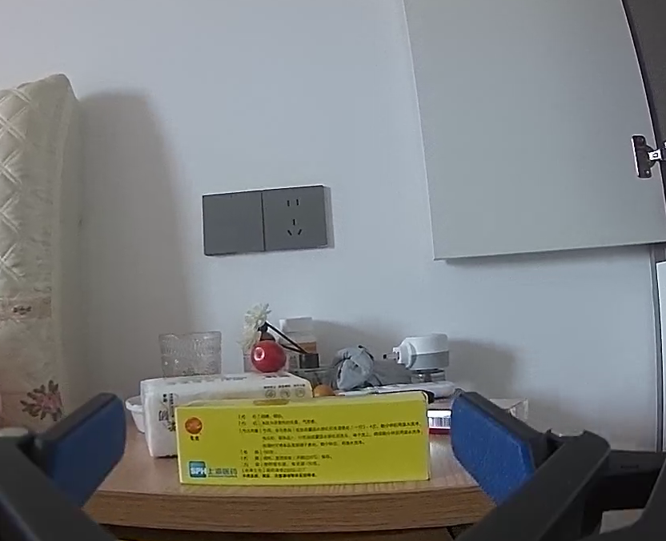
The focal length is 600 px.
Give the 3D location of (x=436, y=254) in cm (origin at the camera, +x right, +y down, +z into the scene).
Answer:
(14.0, -2.1, 79.6)

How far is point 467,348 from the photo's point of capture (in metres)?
0.803

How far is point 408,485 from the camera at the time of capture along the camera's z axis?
0.348 m

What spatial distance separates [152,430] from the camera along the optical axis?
17.43 inches

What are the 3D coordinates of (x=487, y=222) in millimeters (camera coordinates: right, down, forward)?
(210, -64, 791)

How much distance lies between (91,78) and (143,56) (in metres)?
0.093

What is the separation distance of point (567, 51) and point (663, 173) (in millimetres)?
226

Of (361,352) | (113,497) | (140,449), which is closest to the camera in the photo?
(113,497)

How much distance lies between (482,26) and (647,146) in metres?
0.298

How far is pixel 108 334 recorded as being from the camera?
82.6 cm

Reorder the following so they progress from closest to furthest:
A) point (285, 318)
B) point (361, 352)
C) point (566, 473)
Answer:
1. point (566, 473)
2. point (361, 352)
3. point (285, 318)

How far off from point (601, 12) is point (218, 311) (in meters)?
0.735

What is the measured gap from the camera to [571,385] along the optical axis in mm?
789

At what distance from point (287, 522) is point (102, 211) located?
640 mm

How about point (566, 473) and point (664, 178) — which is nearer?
point (566, 473)

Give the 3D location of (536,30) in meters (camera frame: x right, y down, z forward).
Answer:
(0.307, -0.353, 0.797)

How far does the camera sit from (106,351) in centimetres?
82.4

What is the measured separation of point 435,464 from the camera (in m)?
0.395

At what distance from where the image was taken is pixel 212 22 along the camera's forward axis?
0.857 meters

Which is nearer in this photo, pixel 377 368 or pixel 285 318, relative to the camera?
pixel 377 368

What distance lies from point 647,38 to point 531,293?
1.450 ft

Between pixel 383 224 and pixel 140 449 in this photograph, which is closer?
pixel 140 449

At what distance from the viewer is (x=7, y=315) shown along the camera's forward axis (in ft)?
2.284
